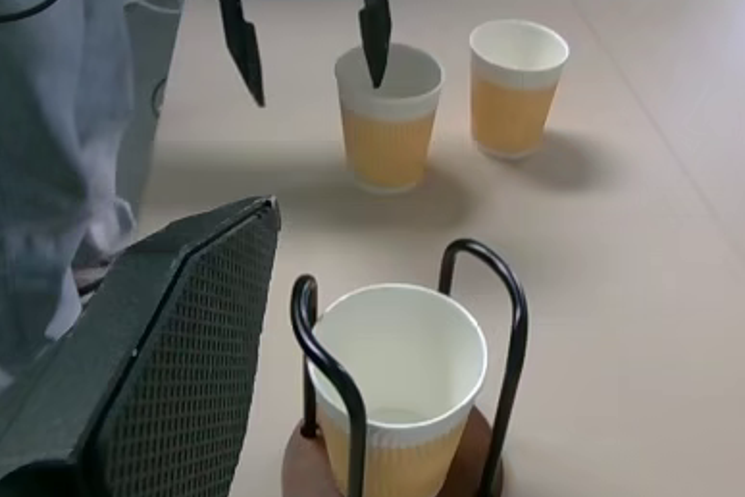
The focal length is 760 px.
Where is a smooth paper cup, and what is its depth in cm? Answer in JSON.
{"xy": [389, 120], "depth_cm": 47.8}
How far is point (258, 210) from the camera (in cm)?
9.8
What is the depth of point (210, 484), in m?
0.08
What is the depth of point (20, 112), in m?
0.80
